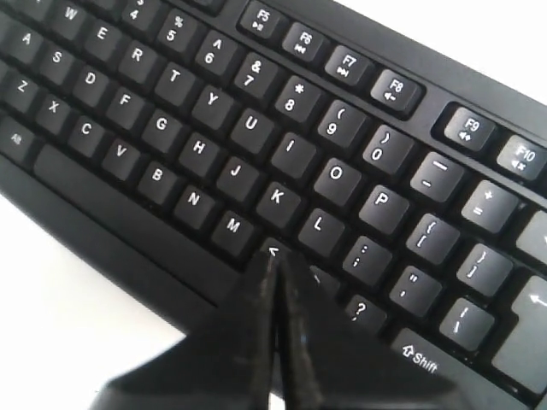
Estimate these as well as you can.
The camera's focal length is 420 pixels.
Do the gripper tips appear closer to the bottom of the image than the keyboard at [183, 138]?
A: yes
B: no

A

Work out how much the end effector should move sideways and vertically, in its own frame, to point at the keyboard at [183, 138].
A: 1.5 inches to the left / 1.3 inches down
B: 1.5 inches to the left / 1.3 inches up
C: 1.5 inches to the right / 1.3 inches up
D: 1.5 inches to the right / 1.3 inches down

B

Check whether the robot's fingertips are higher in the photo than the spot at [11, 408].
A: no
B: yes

B

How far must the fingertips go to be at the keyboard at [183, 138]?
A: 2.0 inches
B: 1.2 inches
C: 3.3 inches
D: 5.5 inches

C

